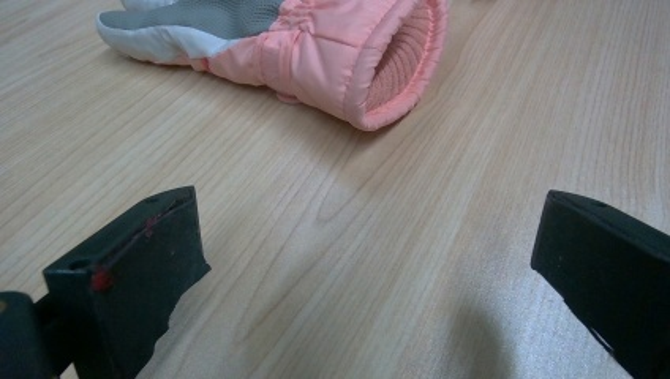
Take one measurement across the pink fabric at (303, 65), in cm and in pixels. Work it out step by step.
Real span ~ 12.7 cm
Endpoints: (193, 65), (435, 65)
Apparent span = 435 - 193 = 242 px
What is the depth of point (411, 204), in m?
0.134
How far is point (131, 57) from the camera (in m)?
0.203
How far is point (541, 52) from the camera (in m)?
0.186
